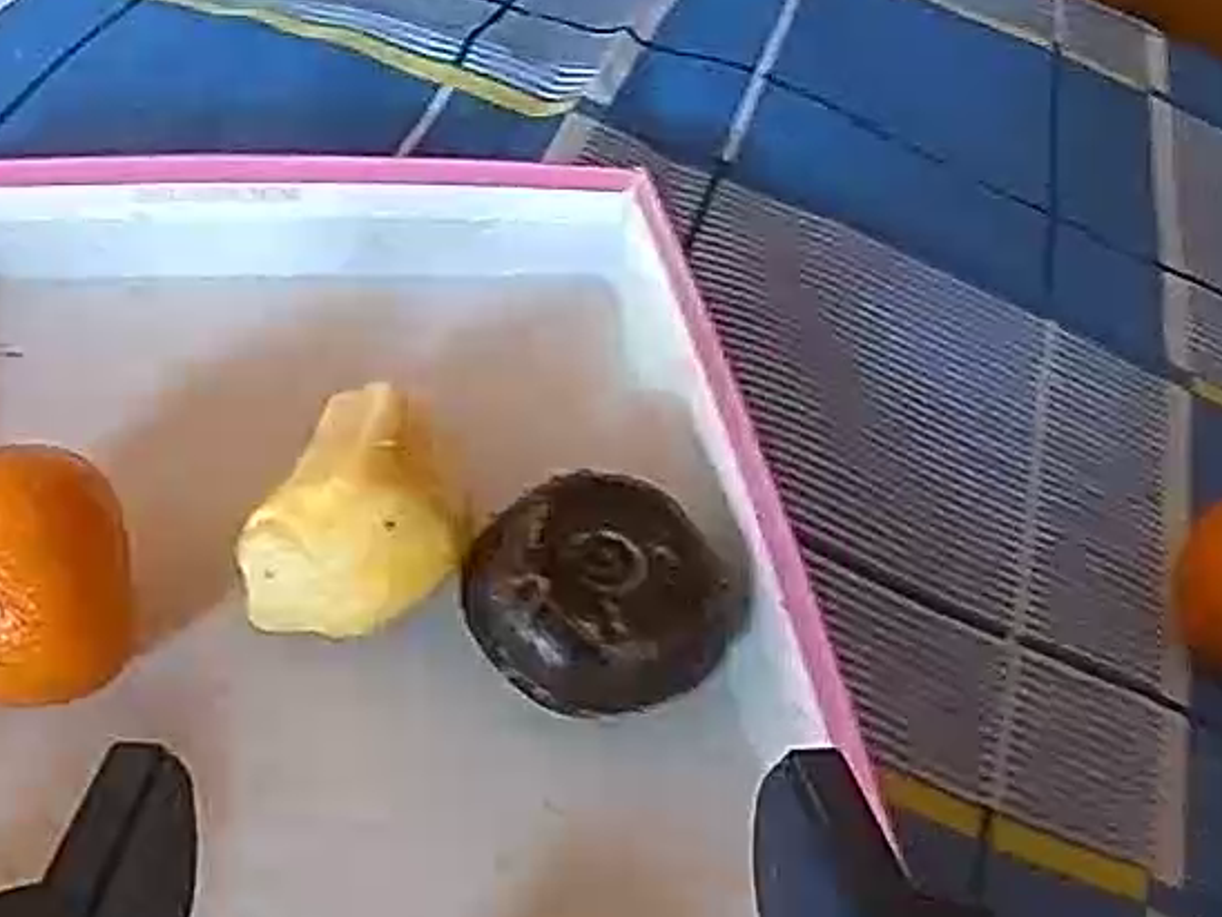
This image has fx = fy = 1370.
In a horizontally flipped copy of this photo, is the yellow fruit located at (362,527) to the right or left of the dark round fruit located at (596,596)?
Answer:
Right
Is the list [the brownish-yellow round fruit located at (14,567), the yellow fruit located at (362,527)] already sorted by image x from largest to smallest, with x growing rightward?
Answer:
No
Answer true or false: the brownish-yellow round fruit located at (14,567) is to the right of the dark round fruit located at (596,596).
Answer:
False
